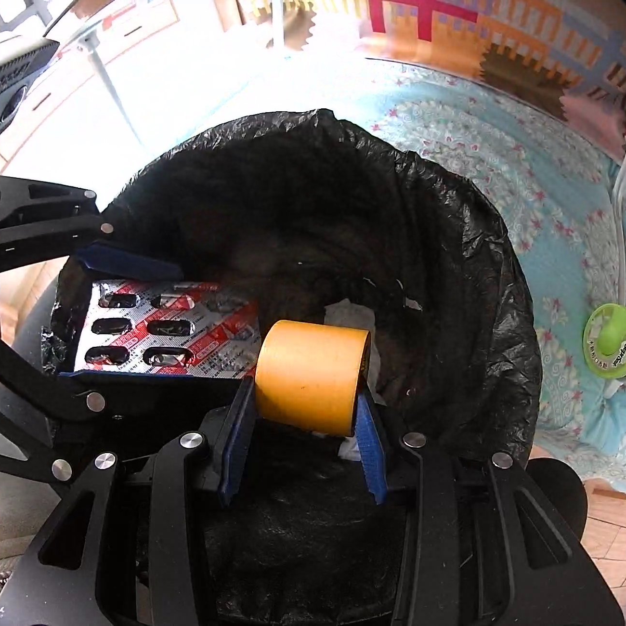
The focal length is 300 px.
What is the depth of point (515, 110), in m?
0.26
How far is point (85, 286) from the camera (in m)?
0.12
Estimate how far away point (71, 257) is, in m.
0.12
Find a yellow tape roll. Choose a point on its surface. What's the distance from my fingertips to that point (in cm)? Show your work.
Where the fingertips would meet: at (310, 399), depth ≈ 12.9 cm
Yellow tape roll: at (309, 375), depth ≈ 10.7 cm
Ahead = object depth - fingertip depth = 10.7 - 12.9 = -2.2 cm
Right of the fingertips ≈ -0.1 cm
Down from the fingertips ≈ -1.5 cm
Total distance = sqrt(ahead^2 + right^2 + down^2) = sqrt((-2.2)^2 + (-0.1)^2 + (-1.5)^2) = 2.7 cm
